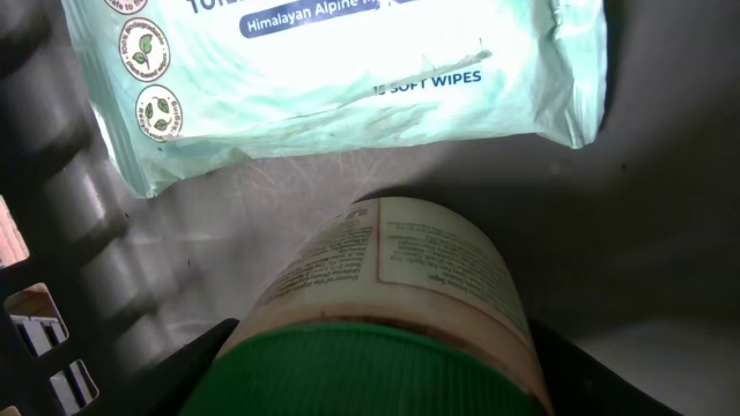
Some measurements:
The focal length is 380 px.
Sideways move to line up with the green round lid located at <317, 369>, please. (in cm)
left 0.7 centimetres
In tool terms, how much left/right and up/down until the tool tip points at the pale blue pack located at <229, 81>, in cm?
left 3.2 centimetres, up 6.1 centimetres
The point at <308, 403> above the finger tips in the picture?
no
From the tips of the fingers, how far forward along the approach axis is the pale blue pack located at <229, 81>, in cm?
1.9 centimetres
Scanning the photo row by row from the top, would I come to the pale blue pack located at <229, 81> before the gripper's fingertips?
yes
